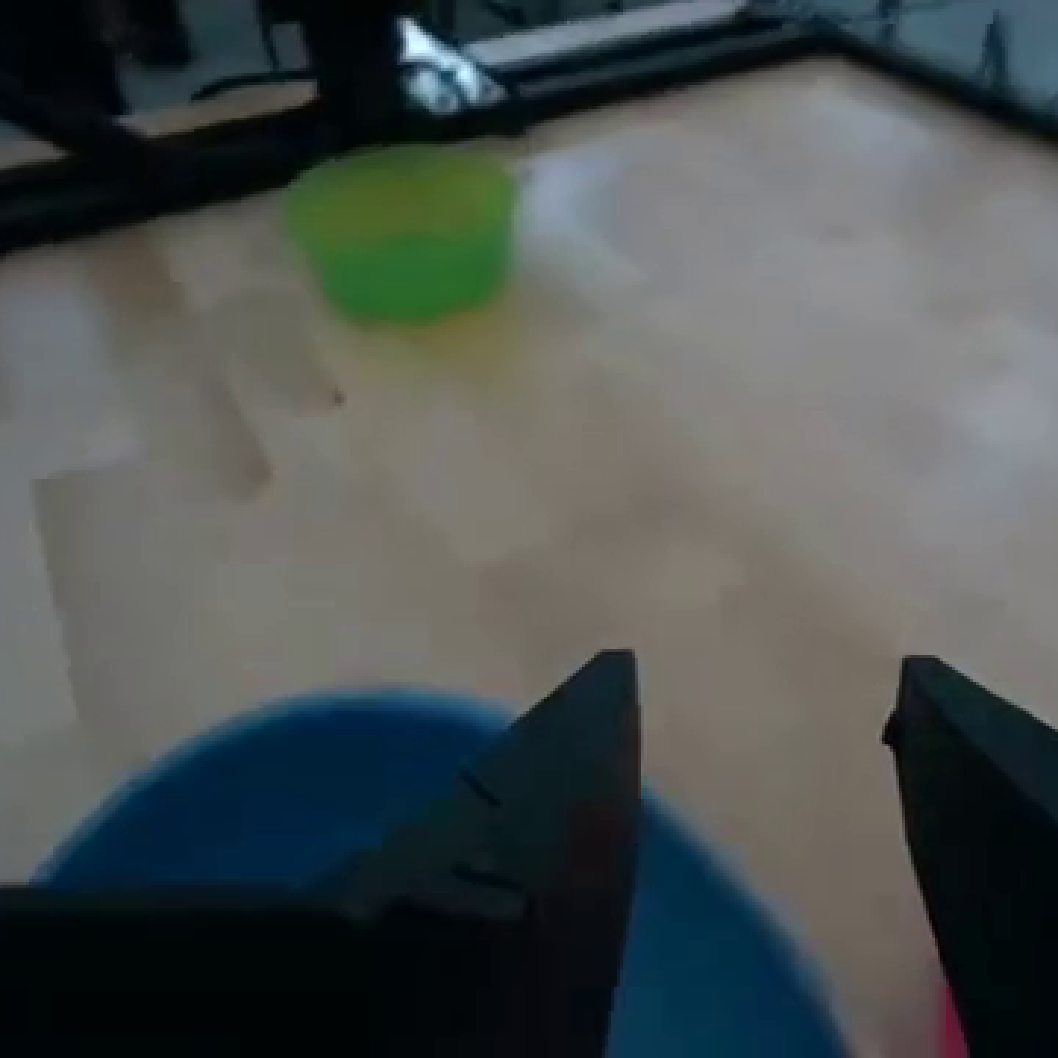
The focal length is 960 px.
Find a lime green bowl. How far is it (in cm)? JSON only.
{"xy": [401, 210], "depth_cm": 53.2}
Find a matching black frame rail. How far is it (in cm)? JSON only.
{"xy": [124, 177], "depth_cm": 56.1}
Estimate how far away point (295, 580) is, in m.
0.349
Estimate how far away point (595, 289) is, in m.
0.496
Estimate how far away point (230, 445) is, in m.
0.408
